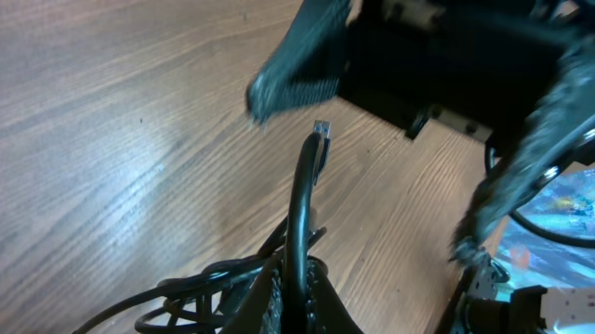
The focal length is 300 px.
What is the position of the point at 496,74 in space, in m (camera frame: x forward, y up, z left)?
(0.129, 0.040, -0.085)

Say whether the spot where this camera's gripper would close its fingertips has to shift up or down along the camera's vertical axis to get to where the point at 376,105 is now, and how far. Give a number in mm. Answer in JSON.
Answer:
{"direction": "up", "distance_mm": 70}

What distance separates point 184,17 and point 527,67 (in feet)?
1.398

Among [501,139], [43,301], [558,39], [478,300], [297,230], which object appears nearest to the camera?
[297,230]

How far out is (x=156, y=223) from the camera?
33.5 centimetres

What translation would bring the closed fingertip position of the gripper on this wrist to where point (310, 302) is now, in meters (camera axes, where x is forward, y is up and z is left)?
(-0.026, 0.002, -0.004)

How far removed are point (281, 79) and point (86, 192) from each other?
0.285 meters

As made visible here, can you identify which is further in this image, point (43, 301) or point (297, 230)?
point (43, 301)

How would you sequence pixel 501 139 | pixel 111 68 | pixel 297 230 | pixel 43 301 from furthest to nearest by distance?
1. pixel 111 68
2. pixel 43 301
3. pixel 501 139
4. pixel 297 230

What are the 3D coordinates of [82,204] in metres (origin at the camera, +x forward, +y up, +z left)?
(0.305, -0.038, 0.220)

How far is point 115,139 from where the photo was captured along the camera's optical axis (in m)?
0.336

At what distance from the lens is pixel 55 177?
0.299m

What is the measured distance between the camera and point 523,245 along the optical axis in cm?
103.1

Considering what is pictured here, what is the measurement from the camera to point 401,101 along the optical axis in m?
0.167

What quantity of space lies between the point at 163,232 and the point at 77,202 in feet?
0.289

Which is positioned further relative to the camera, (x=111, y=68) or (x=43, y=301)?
(x=111, y=68)

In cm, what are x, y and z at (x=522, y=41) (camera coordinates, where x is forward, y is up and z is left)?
(11.6, 4.9, -8.7)

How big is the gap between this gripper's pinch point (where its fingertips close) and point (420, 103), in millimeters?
117

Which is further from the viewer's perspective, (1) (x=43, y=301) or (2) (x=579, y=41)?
(1) (x=43, y=301)

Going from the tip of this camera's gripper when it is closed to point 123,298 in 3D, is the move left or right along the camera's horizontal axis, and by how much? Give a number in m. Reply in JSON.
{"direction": "left", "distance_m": 0.176}

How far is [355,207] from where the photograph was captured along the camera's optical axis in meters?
0.489

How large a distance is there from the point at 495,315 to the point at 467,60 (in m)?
0.501

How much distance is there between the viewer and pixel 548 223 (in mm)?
926

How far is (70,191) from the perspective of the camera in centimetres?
30.3

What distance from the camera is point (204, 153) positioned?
1.260 feet

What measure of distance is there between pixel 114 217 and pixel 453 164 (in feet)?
2.099

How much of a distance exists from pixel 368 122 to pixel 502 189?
1.583ft
